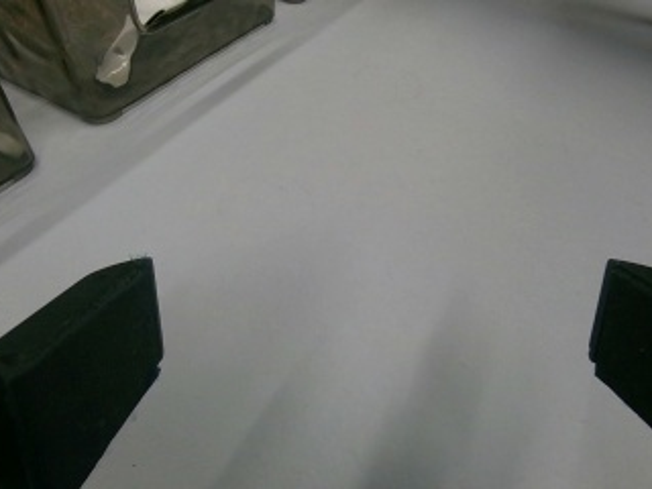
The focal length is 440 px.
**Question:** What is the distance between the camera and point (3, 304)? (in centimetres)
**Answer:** Approximately 14.9 centimetres.

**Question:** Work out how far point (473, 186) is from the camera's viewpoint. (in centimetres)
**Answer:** Approximately 20.8 centimetres.

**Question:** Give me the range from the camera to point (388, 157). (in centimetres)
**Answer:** Approximately 21.5 centimetres.

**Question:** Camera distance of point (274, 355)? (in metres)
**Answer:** Approximately 0.147 metres.

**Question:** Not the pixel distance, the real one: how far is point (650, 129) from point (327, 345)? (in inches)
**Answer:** Approximately 9.4 inches.

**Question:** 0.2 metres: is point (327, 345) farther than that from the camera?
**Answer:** No.

